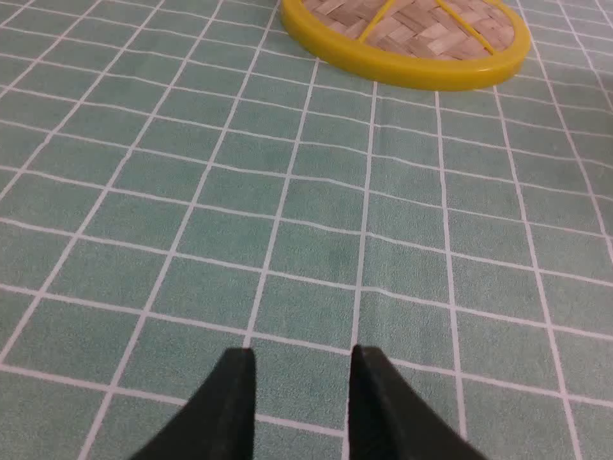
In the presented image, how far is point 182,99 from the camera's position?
15.70 inches

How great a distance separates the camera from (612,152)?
0.437 m

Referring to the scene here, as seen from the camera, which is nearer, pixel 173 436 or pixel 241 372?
pixel 173 436

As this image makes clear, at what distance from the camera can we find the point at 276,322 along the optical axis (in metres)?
0.271

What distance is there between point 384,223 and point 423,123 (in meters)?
0.123

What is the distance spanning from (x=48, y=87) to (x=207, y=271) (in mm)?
197

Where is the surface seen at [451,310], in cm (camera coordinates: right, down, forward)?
(7.4, 4.1, 29.6)

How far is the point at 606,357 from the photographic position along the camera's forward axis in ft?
0.949

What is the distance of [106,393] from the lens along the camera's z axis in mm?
230

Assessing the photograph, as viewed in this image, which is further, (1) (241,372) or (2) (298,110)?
(2) (298,110)

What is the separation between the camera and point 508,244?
34.2 centimetres

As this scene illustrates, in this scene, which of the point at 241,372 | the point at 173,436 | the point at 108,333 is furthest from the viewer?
the point at 108,333

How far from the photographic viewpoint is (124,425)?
8.73 inches

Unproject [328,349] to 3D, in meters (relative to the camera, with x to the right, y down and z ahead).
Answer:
(0.010, 0.055, 0.265)

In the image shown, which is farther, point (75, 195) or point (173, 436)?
point (75, 195)

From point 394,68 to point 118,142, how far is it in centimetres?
22.1

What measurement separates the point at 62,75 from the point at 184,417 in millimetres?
373

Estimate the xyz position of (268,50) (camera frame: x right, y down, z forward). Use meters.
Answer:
(-0.031, -0.146, 0.470)

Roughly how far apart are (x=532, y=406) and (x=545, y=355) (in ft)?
0.106

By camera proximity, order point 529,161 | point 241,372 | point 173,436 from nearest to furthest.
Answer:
1. point 173,436
2. point 241,372
3. point 529,161

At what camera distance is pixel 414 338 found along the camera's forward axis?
27.9cm

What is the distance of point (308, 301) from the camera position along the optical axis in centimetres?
28.5

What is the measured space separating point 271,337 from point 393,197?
13.5 centimetres
